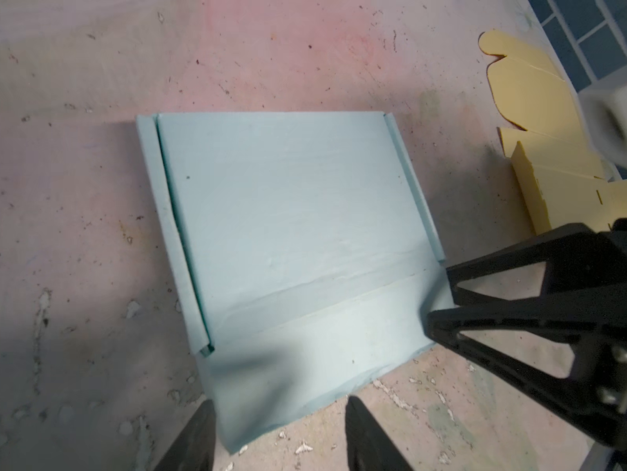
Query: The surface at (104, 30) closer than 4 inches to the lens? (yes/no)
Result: No
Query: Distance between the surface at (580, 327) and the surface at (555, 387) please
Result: My estimate is 1.4 inches.
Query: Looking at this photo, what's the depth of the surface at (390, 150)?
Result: The surface at (390, 150) sits about 7.3 inches away.
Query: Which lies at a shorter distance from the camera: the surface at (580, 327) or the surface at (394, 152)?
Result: It's the surface at (580, 327).
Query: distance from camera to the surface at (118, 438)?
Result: 4.1 inches.
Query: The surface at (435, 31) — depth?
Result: Somewhere near 13.8 inches.
